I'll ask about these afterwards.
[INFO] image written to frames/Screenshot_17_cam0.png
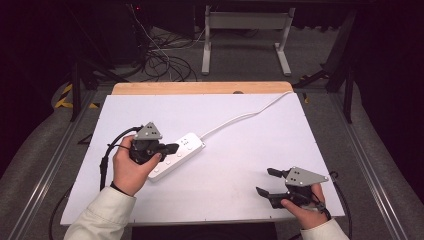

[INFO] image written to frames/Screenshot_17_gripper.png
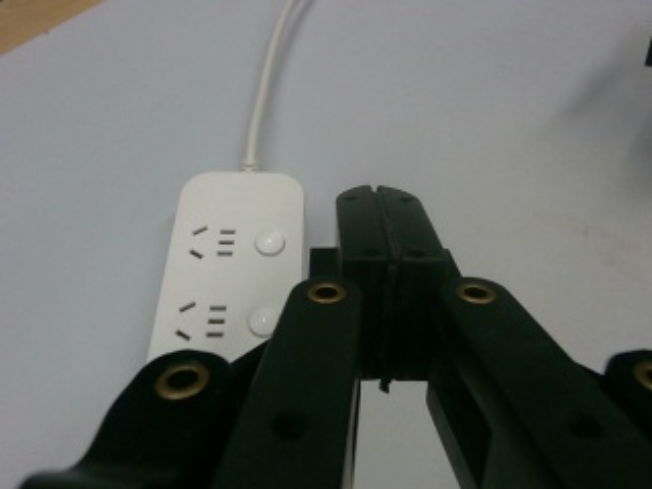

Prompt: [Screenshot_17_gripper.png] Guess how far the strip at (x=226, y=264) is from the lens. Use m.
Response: 0.221

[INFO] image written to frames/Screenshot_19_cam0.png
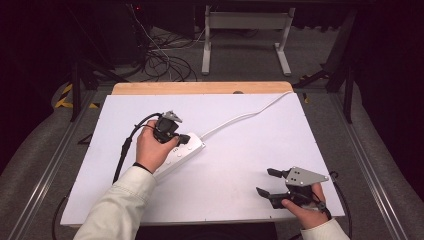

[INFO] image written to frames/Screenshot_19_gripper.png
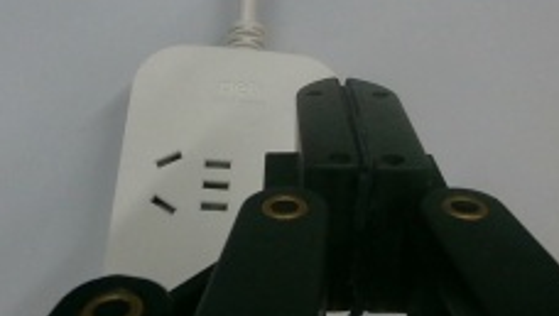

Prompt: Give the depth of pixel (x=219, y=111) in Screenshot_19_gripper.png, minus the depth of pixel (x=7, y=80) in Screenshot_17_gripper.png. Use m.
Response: -0.162

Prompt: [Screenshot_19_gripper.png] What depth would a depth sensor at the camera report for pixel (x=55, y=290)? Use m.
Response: 0.173

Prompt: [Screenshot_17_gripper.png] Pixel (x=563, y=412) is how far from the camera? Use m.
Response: 0.052

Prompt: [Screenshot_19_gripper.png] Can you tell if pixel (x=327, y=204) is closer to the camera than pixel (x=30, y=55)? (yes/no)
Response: Yes

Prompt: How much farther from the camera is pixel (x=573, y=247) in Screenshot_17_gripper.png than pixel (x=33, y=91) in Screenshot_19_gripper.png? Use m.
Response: 0.072

